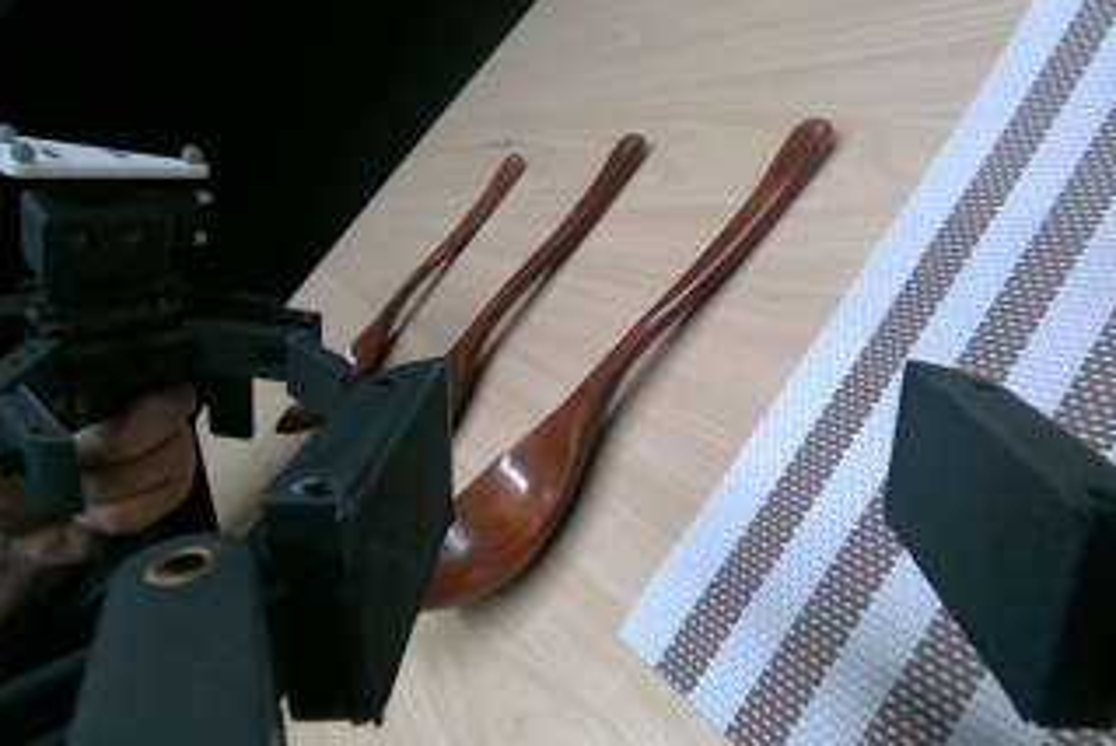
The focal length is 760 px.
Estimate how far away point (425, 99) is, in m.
1.224
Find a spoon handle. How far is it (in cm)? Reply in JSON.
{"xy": [813, 138], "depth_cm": 22.6}
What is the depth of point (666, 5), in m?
0.408
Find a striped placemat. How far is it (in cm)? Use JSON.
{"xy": [1107, 264], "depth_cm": 14.6}
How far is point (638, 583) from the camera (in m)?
0.177
